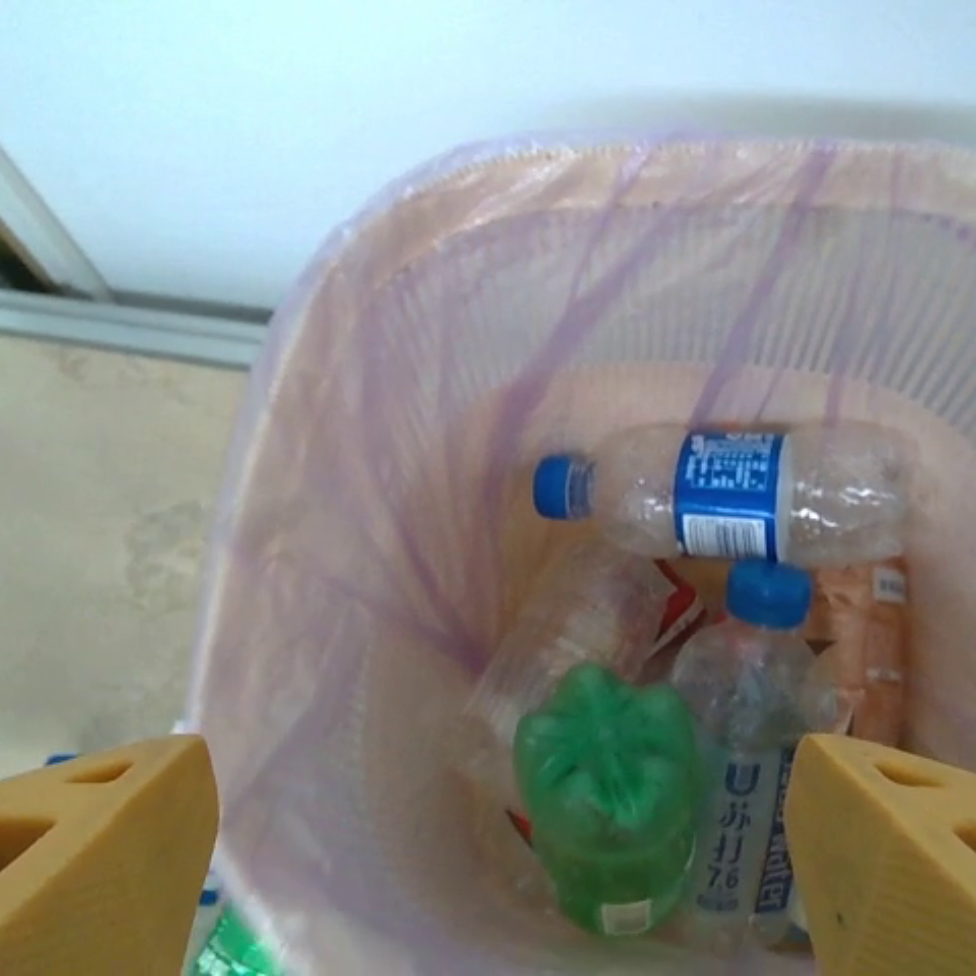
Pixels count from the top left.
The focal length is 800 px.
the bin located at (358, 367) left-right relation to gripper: Left.
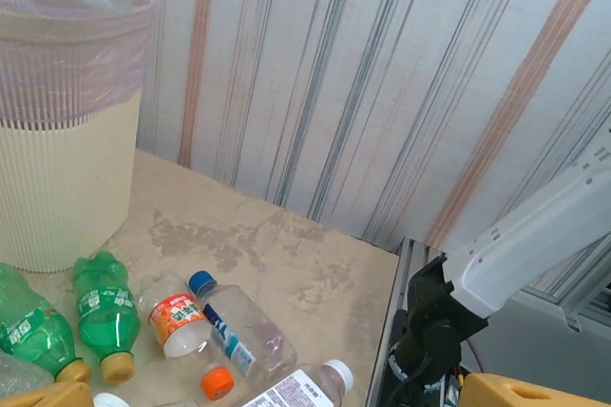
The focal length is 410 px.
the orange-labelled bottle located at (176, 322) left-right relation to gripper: Left.
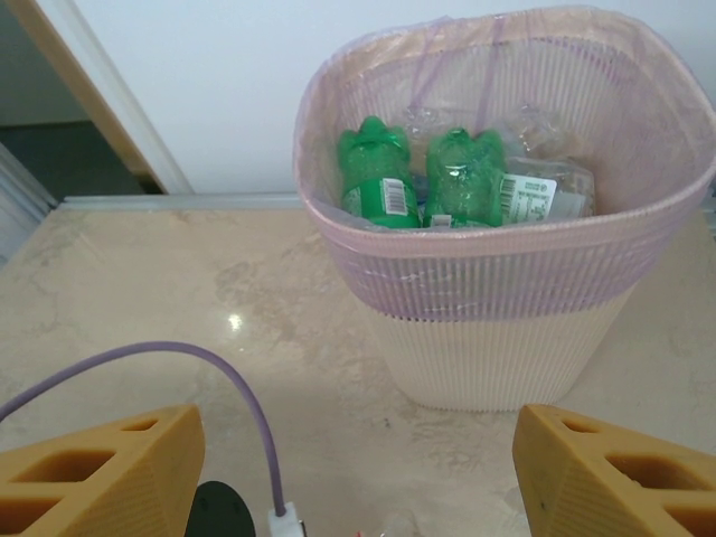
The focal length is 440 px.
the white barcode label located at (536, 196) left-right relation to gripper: Right.
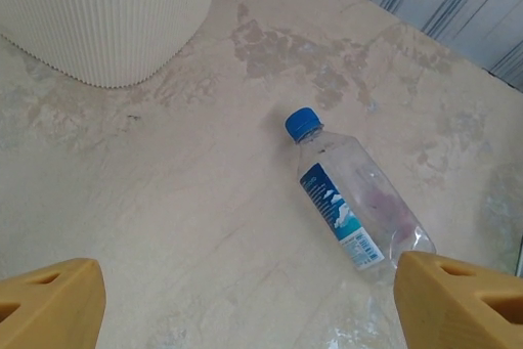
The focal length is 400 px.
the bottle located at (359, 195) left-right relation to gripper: Right.
